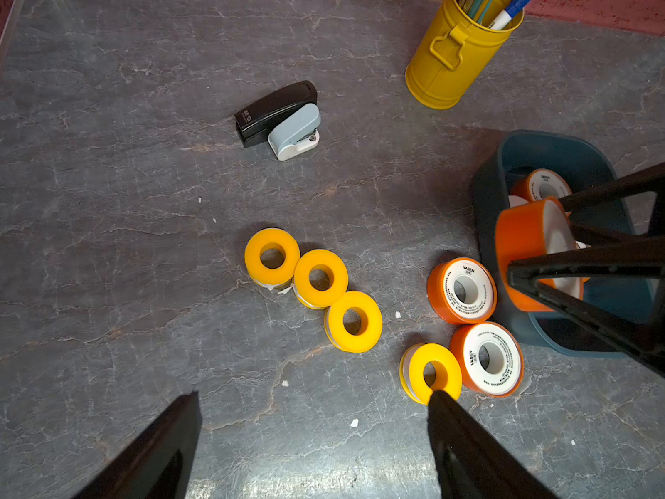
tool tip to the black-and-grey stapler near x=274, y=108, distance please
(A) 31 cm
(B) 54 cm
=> (A) 31 cm
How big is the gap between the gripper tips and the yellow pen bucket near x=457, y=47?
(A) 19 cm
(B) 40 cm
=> (B) 40 cm
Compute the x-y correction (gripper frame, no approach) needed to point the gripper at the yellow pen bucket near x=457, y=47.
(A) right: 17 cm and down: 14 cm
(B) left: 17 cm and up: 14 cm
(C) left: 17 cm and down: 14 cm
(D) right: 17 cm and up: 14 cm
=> (D) right: 17 cm and up: 14 cm
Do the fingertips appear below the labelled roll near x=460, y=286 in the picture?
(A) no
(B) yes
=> (B) yes
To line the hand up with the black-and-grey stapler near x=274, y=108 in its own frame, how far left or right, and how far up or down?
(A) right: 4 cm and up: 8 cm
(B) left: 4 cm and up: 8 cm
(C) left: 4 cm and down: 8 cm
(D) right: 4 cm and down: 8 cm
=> (B) left: 4 cm and up: 8 cm
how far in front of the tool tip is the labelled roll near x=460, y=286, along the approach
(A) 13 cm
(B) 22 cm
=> (B) 22 cm
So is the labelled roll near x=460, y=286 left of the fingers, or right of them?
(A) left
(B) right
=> (B) right
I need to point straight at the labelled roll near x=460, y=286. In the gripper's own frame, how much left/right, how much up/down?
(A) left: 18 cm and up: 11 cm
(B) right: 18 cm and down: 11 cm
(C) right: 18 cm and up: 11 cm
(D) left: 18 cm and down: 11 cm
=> (B) right: 18 cm and down: 11 cm
